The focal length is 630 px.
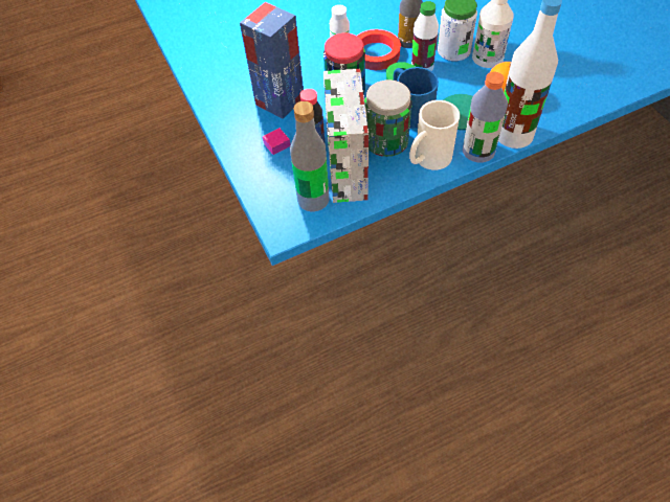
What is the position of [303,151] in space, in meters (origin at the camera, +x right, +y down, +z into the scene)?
(-0.052, -0.164, 1.034)

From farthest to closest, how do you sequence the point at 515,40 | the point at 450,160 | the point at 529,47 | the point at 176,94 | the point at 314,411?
the point at 176,94
the point at 314,411
the point at 515,40
the point at 450,160
the point at 529,47

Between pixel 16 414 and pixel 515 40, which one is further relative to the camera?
pixel 16 414

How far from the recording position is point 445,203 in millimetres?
2292

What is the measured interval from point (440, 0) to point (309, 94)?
0.547m

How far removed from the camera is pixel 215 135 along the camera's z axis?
1.275 m

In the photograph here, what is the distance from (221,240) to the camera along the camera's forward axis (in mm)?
2242

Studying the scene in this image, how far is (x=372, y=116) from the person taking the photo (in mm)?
1146

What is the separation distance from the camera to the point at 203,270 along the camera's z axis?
2176 mm

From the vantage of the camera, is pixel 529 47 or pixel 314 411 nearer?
pixel 529 47

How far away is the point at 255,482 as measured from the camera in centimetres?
178.4

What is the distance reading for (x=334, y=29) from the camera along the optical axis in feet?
4.358

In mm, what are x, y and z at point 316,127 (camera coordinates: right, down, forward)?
(-34, -232, 1178)

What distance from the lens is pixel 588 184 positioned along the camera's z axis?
2314 mm

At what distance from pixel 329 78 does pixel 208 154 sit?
1457 mm

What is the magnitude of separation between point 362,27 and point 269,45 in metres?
0.376

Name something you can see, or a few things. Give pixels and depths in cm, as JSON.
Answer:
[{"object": "block", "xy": [276, 141], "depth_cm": 122.9}, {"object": "box", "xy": [273, 59], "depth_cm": 116.2}, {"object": "mug", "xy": [433, 138], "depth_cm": 113.4}, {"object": "bottle", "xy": [425, 37], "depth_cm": 126.9}]

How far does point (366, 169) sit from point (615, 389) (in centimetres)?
124.7
